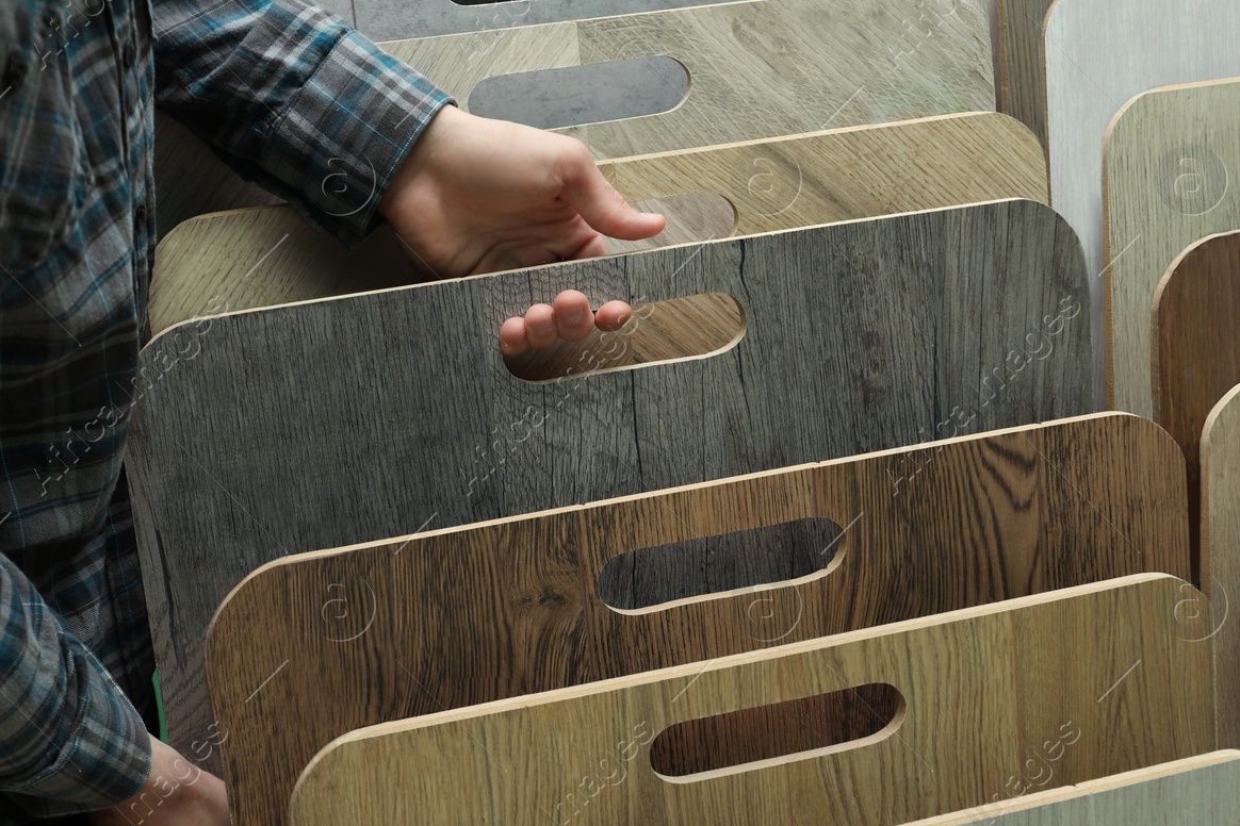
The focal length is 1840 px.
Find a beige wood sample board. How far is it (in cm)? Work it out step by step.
Location: (729, 174)
Edge pixels: (158, 276), (1035, 148)
Size in the image = sqrt((1035 - 158)^2 + (276 - 148)^2) = 886 px
Real size: about 38.9 cm
Distance from the camera = focal length * real size / size in the image = 1840 * 38.9 / 886 = 80.8 cm
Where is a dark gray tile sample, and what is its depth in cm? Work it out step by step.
Location: (536, 446)
Edge pixels: (134, 493), (1081, 288)
Size in the image = sqrt((1081 - 134)^2 + (493 - 288)^2) = 969 px
Real size: about 39.1 cm
Distance from the camera = focal length * real size / size in the image = 1840 * 39.1 / 969 = 74.2 cm
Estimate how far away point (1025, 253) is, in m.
0.766
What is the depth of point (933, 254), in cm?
76.0
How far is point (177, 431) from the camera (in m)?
0.708
